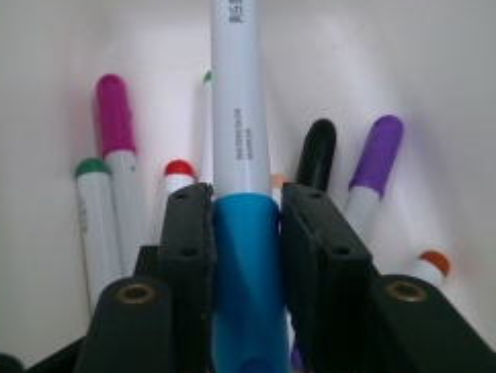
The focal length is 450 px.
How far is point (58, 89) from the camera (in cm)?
19.7
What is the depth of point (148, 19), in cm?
24.5
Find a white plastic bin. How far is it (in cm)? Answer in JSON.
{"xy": [476, 39], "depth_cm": 18.0}
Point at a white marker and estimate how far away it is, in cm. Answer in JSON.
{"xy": [93, 244], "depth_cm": 19.5}
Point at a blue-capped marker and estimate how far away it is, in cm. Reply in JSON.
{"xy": [249, 335], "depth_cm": 8.6}
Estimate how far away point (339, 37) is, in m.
0.26
